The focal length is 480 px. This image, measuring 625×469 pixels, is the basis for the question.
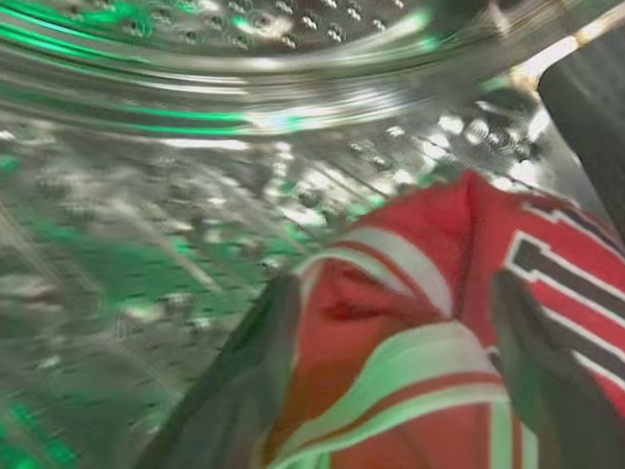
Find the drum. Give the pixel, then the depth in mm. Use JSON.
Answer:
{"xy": [29, 239], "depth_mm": 226}

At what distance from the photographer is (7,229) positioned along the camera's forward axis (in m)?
0.225

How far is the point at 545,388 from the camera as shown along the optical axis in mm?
68

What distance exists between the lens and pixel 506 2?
0.927 ft

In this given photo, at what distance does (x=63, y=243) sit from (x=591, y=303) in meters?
0.216

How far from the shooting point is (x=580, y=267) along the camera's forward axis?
139 mm

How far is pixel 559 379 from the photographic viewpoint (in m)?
0.068

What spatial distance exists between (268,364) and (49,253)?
172 millimetres

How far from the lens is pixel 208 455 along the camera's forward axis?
0.072 m

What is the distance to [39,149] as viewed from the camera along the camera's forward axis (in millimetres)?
251

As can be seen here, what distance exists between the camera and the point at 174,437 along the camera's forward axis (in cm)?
7.4

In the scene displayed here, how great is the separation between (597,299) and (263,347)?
0.345 feet

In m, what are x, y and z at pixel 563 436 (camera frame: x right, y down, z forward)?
(0.035, 0.029, 0.061)

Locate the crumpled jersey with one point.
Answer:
(408, 464)

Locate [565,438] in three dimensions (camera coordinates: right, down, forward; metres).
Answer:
(0.035, 0.029, 0.061)
